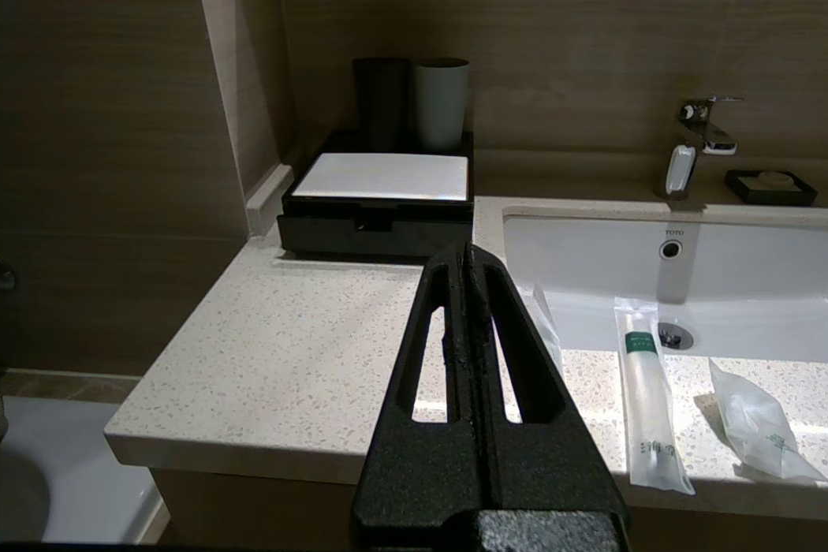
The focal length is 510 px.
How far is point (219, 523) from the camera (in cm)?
46.9
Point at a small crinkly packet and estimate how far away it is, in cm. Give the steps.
Location: (762, 427)
Edges: (729, 442), (783, 409)
Span in pixels = √((783 − 729)² + (442 − 409)²) = 63 px
Real span ≈ 4.4 cm
Depth = focal length × real span / span in pixels = 510 × 4.4 / 63 = 35.6 cm
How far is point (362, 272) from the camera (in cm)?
56.8
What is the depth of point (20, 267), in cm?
69.9
